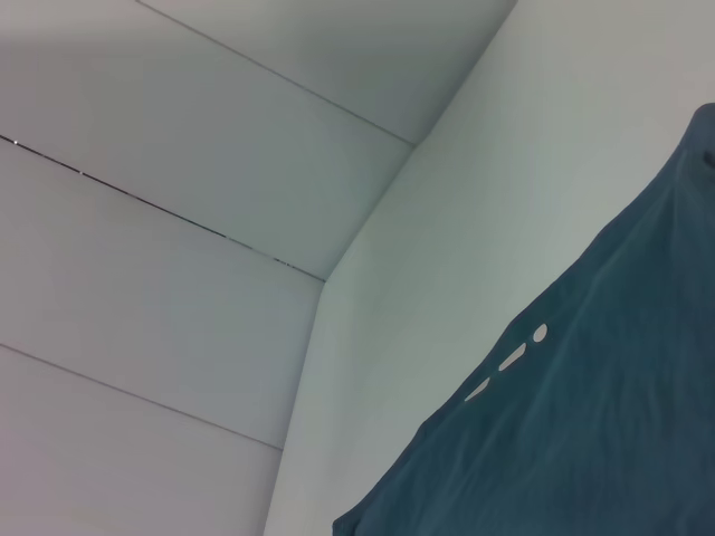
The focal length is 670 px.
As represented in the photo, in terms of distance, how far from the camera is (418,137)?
43.93 inches

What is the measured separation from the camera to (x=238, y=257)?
129.0 cm

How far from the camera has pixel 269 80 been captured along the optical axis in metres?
1.060

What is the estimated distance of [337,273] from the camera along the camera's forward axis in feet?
4.222

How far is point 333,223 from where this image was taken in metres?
1.253

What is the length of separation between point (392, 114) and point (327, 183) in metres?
0.179

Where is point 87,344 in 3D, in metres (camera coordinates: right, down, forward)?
(-0.424, 0.114, 1.044)

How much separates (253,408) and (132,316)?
0.810 ft

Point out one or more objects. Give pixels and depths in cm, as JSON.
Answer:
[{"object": "shirt", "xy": [592, 437], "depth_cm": 37.6}]

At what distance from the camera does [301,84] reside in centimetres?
106.0

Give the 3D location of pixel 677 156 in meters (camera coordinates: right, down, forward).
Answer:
(0.192, -0.070, 0.418)

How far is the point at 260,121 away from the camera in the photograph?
1111 mm

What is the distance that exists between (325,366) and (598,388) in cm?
70.6

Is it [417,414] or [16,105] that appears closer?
[417,414]

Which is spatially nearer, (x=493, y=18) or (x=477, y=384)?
(x=477, y=384)

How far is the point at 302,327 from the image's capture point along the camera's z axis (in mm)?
1267

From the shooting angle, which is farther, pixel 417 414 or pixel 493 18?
pixel 493 18

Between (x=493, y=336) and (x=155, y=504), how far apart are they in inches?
24.74
